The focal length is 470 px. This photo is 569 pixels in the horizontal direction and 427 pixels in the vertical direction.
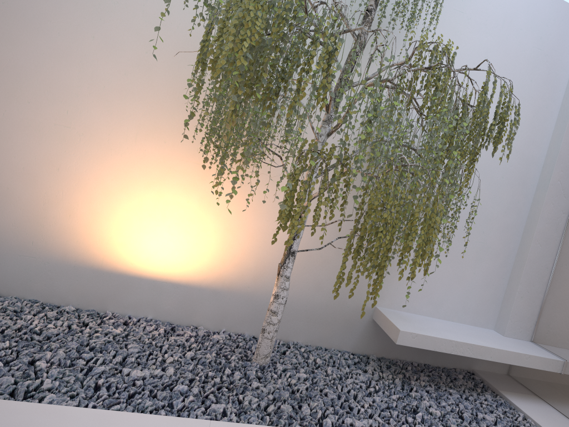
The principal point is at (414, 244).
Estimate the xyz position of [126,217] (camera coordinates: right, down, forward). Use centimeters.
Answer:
(-199, -19, 320)

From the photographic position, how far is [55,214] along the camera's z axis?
10.1ft

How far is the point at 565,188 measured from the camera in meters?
4.14

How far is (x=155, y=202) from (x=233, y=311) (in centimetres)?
95

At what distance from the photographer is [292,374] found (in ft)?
9.97

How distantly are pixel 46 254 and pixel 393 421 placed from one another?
2540 millimetres

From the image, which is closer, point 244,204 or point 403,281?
point 244,204

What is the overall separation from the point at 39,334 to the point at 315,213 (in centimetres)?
178

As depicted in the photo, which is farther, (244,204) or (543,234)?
(543,234)

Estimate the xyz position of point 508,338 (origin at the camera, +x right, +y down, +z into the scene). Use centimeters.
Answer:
(82, 81, 406)

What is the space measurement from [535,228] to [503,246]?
32 cm

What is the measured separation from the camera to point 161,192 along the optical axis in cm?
326

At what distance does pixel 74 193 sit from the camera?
3088 millimetres

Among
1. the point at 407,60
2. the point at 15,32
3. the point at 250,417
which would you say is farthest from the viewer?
the point at 15,32

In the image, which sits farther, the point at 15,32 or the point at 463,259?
the point at 463,259

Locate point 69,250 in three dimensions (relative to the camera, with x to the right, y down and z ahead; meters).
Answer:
(-2.32, 0.04, 3.12)

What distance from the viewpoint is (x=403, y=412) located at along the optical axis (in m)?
2.91

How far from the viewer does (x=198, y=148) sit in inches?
130

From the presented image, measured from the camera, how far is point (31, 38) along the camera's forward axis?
291 cm

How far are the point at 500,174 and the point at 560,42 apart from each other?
1.29 metres

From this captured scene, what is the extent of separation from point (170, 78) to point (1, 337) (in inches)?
72.4

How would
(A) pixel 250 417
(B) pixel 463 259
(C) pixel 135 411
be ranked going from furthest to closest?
(B) pixel 463 259 > (A) pixel 250 417 > (C) pixel 135 411

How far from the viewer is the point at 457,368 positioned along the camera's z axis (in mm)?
4198
